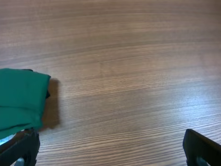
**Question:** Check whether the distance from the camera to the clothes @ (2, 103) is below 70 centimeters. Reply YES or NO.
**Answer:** YES.

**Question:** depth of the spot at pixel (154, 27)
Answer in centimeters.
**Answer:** I'd estimate 54.7 centimeters.

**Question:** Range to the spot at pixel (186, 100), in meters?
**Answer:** It's 0.485 meters away.

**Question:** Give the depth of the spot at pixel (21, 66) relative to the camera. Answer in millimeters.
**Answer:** Its depth is about 446 millimeters.

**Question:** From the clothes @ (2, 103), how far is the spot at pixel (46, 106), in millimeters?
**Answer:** It's about 115 millimeters.

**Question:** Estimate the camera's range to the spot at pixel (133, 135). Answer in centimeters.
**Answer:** Maybe 43.2 centimeters.

